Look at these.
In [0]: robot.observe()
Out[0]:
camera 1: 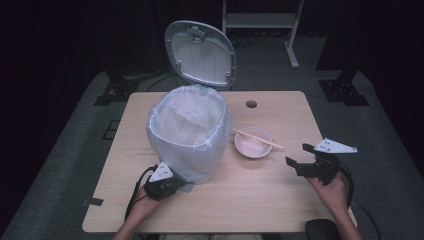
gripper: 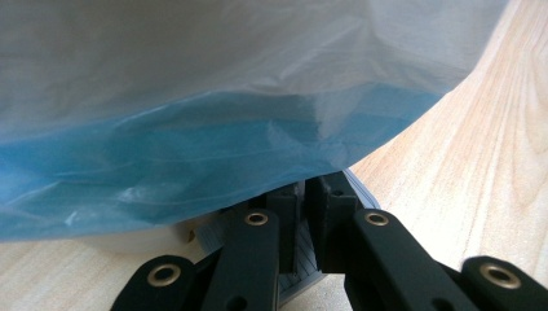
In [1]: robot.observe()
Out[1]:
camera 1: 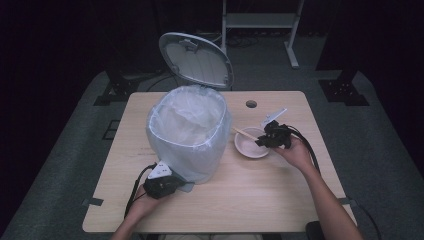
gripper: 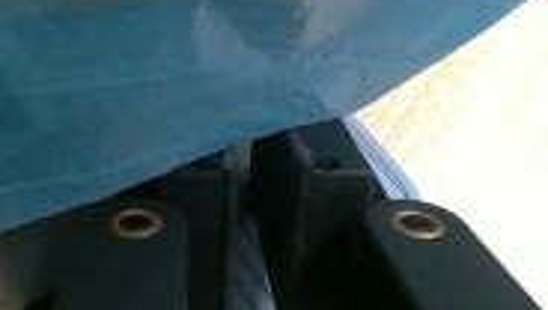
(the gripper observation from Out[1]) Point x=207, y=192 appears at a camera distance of 8 cm.
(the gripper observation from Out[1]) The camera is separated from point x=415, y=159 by 14 cm.
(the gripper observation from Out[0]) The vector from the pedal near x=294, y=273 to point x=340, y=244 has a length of 2 cm.
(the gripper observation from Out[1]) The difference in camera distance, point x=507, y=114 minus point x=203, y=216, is 7 cm.
